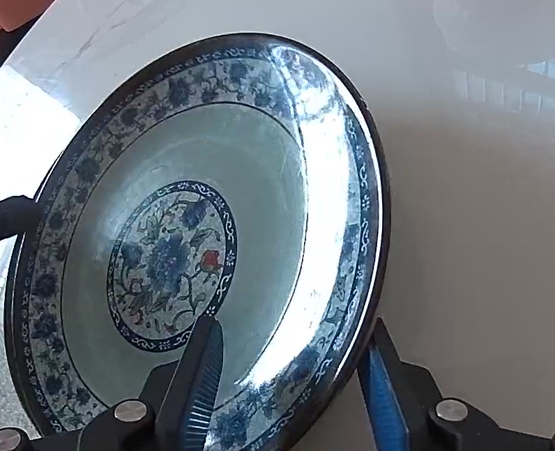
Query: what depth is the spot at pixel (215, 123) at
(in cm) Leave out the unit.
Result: 18.6
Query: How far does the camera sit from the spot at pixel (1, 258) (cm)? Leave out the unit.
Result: 26.1
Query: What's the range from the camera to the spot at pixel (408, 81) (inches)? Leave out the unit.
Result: 7.0
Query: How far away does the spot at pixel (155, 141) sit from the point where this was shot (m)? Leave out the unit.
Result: 0.204
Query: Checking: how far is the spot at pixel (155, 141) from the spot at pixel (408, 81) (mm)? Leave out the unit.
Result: 124
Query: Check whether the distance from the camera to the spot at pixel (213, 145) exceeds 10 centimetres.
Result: yes
